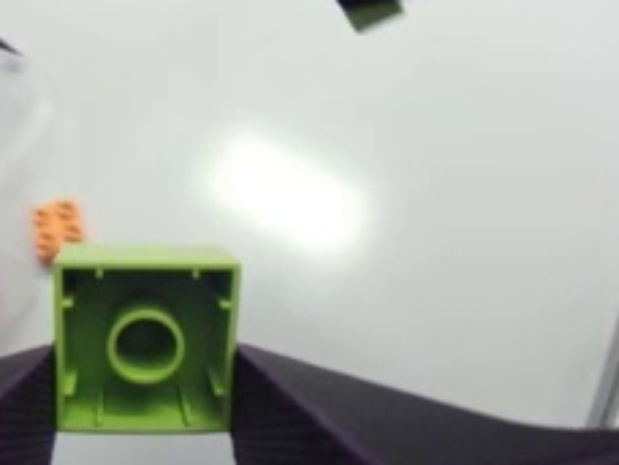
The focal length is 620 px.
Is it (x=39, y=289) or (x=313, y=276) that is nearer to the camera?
(x=39, y=289)

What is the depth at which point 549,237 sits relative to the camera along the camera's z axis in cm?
44.5

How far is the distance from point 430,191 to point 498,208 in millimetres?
56

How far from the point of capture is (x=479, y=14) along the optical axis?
52.9 cm

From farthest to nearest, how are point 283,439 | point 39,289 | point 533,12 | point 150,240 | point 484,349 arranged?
point 533,12 > point 484,349 > point 150,240 > point 39,289 > point 283,439

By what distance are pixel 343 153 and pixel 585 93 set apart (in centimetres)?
26.2

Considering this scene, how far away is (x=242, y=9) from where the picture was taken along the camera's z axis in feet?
1.54

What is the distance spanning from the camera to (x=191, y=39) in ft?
1.46

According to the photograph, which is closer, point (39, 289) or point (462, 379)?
point (39, 289)

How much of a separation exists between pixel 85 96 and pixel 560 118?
39.0 cm

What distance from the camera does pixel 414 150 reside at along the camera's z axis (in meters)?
0.45

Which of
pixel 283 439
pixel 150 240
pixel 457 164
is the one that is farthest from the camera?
pixel 457 164

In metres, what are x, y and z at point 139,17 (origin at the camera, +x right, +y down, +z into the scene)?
(-0.126, -0.167, 0.443)

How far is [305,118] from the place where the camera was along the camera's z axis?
1.431ft

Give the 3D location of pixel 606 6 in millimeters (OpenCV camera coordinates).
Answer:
(343, -233, 595)

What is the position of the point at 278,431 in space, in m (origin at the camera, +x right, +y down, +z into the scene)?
(-0.003, 0.027, 0.080)

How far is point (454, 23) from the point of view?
51.7 centimetres

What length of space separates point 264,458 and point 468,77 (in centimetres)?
45.7

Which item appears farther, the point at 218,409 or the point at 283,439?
the point at 218,409

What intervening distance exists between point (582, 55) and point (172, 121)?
401 millimetres

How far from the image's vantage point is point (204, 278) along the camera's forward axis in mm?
106

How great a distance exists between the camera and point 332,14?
0.49 meters

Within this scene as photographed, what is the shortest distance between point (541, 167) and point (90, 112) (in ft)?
1.14
